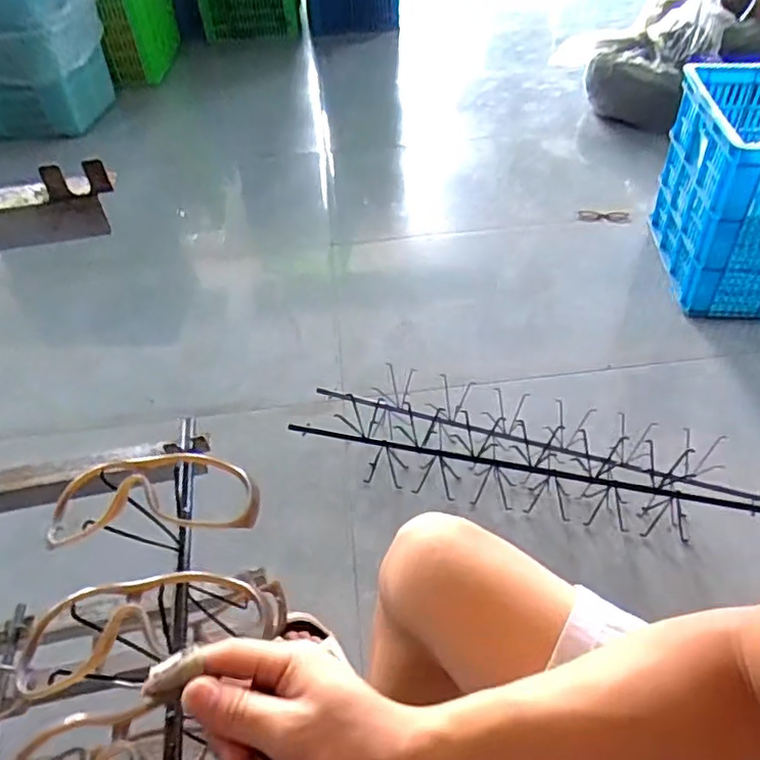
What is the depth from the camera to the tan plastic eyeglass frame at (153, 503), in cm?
40.1
